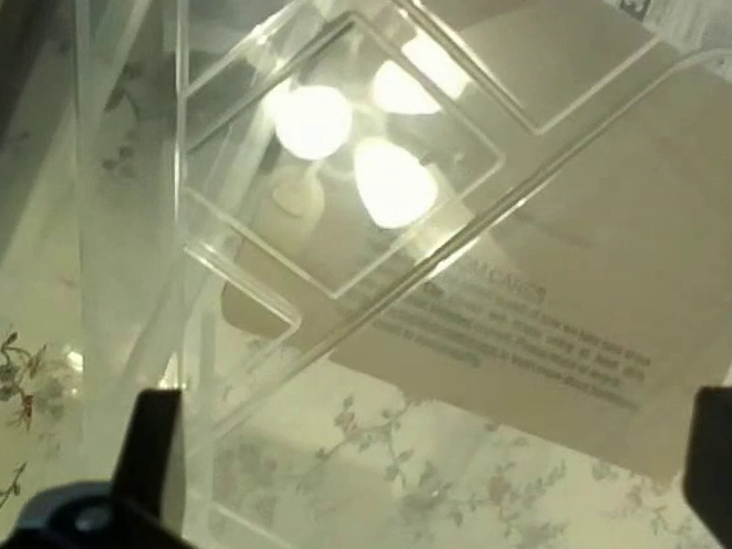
1. Locate the lid with one point.
[336, 295]
2. Let me know the depth of the point at [573, 140]. [centimeters] Just the number.
46
